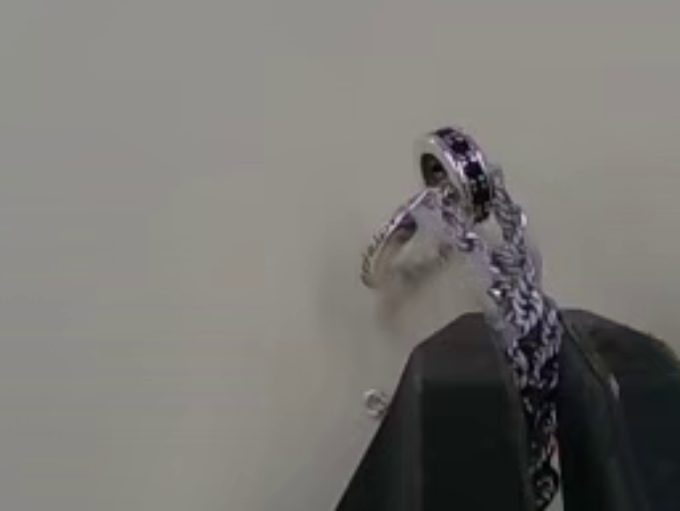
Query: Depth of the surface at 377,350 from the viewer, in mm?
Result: It's 124 millimeters away.
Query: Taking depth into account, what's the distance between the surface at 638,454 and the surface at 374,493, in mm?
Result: The distance is about 18 millimeters.
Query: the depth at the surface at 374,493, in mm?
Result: Somewhere near 71 millimeters.
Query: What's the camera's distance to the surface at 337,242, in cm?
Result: 13.4 centimeters.
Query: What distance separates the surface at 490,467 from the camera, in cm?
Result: I'd say 6.9 centimeters.
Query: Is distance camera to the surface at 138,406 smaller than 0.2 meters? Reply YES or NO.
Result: YES
